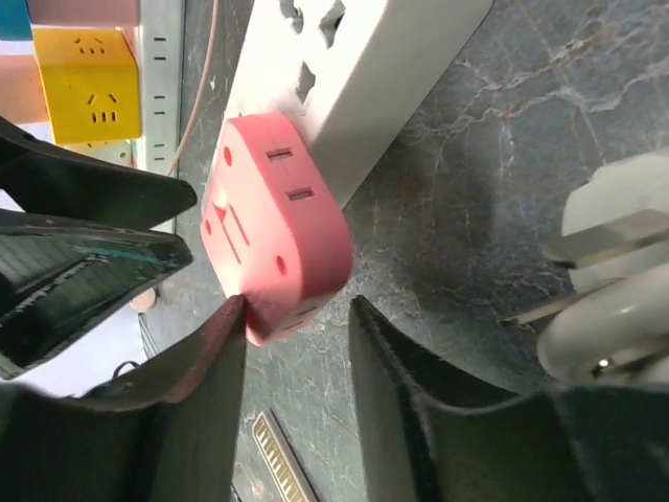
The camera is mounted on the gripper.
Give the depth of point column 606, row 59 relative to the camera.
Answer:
about 87 mm
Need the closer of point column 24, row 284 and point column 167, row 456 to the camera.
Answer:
point column 167, row 456
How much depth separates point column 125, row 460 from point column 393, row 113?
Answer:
about 76 mm
